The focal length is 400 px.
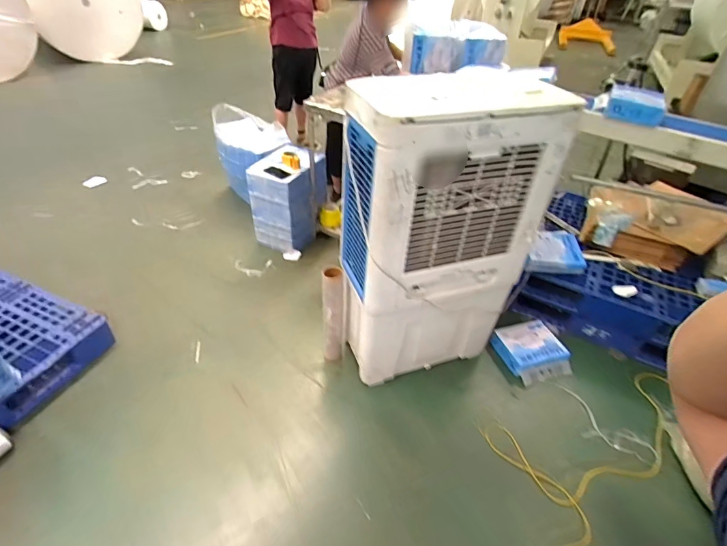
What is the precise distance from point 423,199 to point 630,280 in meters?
1.445

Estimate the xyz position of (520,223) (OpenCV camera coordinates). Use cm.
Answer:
(55.8, -17.5, 142.4)

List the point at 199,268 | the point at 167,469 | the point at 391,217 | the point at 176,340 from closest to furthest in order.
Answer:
the point at 391,217 → the point at 167,469 → the point at 176,340 → the point at 199,268

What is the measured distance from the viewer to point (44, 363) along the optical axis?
63.85 inches

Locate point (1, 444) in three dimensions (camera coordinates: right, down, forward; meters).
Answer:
(-1.284, 0.609, 1.423)

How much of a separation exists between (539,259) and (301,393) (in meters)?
1.254

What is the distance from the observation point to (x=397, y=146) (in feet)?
3.499

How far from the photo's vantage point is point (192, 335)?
74.20 inches

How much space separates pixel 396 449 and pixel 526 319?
92.7 cm

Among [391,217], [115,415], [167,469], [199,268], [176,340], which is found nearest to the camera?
[391,217]

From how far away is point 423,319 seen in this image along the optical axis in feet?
5.178

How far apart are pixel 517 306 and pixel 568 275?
1.038 feet

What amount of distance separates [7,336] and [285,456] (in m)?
1.284

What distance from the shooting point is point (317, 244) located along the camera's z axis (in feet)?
8.196

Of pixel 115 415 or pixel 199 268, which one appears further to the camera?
pixel 199 268

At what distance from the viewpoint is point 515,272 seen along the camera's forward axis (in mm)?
1647

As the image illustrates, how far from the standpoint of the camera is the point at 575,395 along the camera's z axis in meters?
1.771

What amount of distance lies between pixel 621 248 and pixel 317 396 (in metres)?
1.781

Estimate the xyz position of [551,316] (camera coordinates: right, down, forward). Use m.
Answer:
(0.976, 0.225, 2.083)

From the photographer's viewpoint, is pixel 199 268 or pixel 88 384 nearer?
pixel 88 384

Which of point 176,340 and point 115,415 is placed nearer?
point 115,415

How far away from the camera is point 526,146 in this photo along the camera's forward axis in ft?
4.020

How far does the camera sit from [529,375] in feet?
5.978
